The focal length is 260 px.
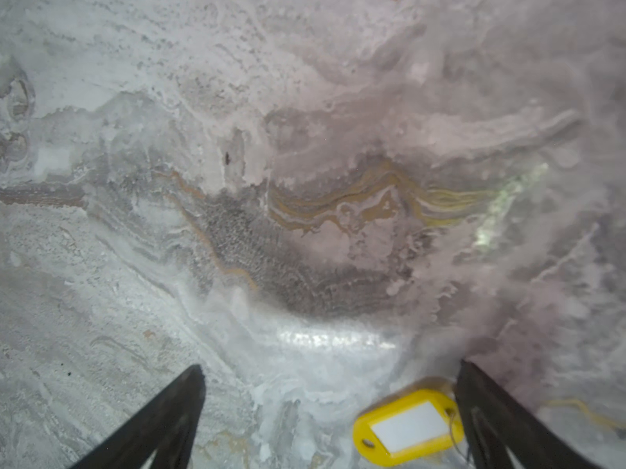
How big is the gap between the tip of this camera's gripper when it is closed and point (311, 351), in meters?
0.023

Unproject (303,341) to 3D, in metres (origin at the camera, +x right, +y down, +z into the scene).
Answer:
(-0.004, 0.044, 0.118)

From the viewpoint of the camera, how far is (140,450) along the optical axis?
0.072 meters

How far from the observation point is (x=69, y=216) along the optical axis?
0.527ft

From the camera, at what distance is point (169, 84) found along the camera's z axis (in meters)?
0.118

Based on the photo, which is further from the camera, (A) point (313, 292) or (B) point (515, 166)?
(A) point (313, 292)

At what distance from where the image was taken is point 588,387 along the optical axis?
0.266ft

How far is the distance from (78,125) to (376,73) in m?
0.154

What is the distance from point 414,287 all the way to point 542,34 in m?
0.080

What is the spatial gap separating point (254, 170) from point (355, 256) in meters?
0.053

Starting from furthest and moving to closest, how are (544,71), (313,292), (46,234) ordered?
(46,234) > (313,292) > (544,71)

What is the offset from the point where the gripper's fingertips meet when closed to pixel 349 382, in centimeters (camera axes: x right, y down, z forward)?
(1.1, 1.1, 1.8)

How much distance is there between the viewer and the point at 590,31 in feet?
0.214

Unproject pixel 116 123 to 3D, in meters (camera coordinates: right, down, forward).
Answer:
(-0.095, -0.051, 0.134)

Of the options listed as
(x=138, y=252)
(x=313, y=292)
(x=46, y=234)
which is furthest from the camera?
(x=46, y=234)

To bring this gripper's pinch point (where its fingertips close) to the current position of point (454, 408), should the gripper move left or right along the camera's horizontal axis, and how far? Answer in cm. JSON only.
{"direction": "right", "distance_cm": 4.9}

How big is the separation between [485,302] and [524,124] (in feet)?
0.179

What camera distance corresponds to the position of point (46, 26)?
0.455 feet

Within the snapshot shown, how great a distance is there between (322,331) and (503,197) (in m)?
0.082

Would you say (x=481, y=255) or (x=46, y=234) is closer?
(x=481, y=255)

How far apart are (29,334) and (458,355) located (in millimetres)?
277

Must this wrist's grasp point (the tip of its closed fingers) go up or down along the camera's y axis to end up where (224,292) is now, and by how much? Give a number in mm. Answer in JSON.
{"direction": "up", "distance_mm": 23}

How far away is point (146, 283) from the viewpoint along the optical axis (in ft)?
0.483

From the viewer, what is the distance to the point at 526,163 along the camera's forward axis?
0.076m

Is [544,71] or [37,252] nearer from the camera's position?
[544,71]

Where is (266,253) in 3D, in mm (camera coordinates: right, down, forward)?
(-20, 8, 116)

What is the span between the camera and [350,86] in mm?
90
